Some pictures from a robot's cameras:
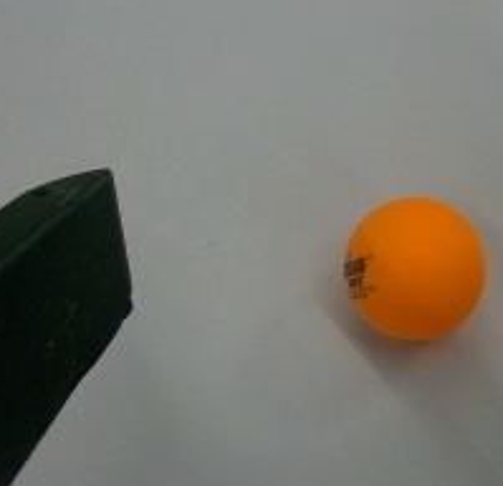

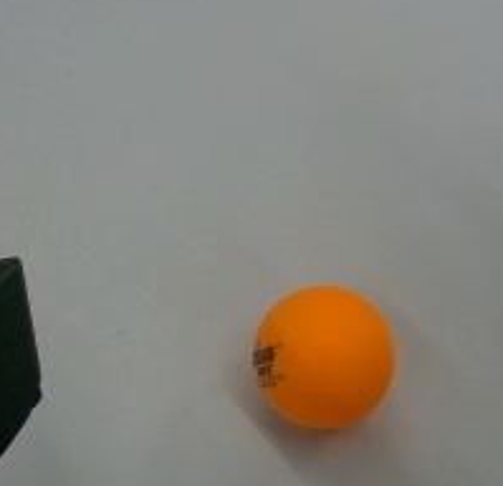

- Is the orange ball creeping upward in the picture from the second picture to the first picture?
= yes
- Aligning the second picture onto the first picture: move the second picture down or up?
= up
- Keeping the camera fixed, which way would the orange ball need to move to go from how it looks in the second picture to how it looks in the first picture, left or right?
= right
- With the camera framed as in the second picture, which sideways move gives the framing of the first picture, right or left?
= left
